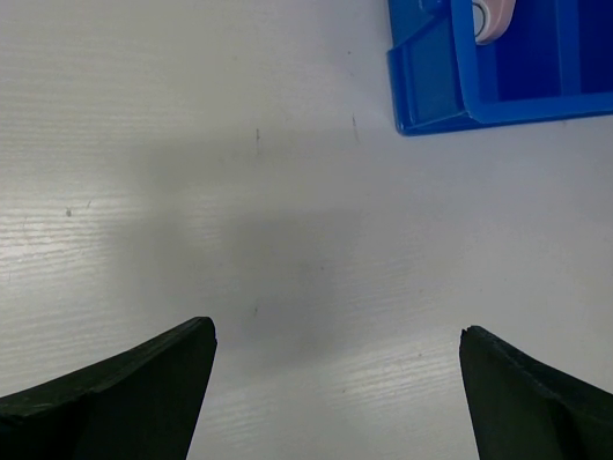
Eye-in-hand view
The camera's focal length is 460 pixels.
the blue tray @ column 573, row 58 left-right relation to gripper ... right
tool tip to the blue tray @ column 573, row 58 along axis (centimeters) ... 25.8
